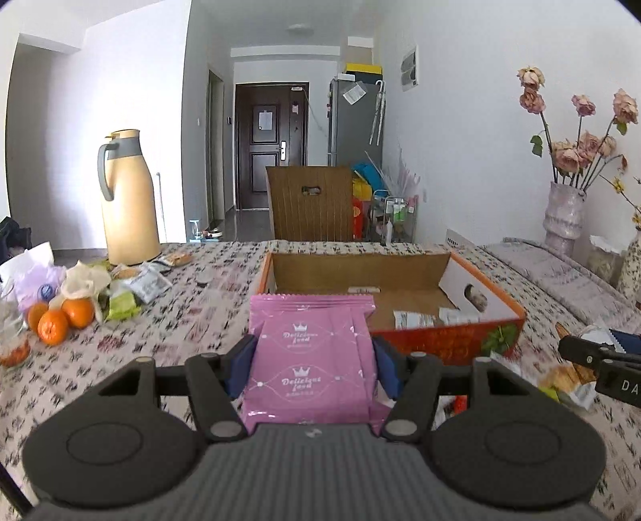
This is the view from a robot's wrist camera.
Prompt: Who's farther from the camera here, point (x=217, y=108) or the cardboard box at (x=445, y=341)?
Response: Point (x=217, y=108).

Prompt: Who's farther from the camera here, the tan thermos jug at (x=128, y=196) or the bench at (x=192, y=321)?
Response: The tan thermos jug.

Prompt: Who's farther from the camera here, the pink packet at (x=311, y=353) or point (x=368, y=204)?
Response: Point (x=368, y=204).

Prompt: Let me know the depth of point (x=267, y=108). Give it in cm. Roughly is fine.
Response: 427 cm or so.

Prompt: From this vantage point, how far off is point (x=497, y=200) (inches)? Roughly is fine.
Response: Roughly 46 in.

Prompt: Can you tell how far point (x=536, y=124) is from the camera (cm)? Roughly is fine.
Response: Roughly 81 cm.

